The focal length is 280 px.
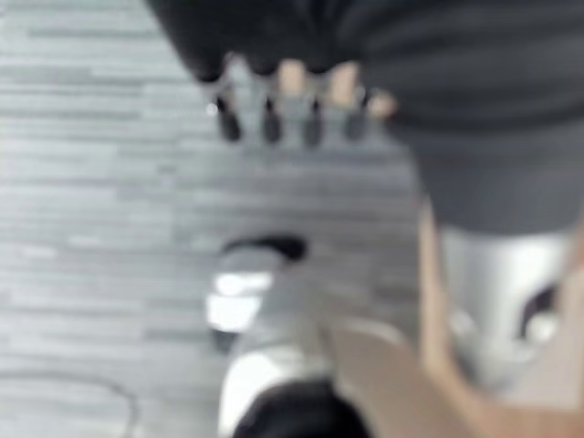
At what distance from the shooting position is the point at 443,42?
0.254 feet

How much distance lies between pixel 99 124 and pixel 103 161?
8.1 centimetres

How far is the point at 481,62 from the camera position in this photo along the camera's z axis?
0.08 metres

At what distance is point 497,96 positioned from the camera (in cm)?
8.1

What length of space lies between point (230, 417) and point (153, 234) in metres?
0.49

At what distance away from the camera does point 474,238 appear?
0.374ft

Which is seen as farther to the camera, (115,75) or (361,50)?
(115,75)

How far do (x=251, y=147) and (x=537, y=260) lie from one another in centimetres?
56.3

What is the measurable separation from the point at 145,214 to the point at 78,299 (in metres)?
0.22

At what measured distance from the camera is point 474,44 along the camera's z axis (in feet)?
0.24

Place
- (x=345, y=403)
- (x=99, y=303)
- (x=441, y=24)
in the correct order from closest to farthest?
(x=441, y=24), (x=345, y=403), (x=99, y=303)

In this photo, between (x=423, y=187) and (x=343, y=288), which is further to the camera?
(x=343, y=288)

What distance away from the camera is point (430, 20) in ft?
0.25

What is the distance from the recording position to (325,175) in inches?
23.62

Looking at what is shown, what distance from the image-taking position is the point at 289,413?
0.17 m

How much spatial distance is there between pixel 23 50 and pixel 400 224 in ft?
2.97

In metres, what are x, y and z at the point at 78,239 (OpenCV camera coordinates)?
(-0.460, 0.009, 0.599)

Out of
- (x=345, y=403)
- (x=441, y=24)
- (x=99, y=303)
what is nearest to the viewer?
(x=441, y=24)

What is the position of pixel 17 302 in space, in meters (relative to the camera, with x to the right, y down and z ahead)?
(-0.586, 0.140, 0.594)

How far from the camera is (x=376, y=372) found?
24.9cm

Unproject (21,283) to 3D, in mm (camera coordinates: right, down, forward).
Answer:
(-579, 100, 595)

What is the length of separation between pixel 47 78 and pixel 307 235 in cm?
65.6

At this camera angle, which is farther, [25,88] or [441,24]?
[25,88]
